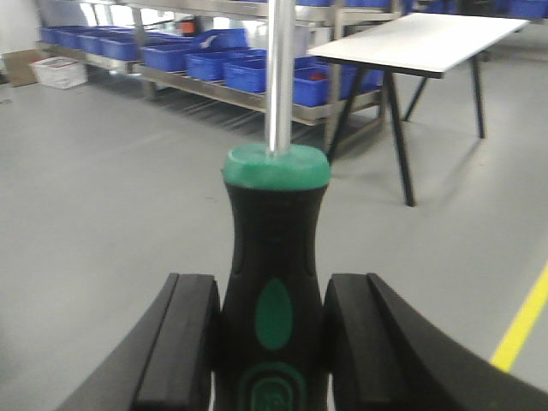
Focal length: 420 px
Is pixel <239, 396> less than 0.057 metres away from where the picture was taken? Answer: nope
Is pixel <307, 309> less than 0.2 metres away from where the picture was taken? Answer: yep
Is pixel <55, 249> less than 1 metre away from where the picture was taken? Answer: nope
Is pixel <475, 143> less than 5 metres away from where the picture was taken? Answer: yep
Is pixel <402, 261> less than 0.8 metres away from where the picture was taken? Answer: nope
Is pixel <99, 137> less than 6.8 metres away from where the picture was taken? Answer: yep
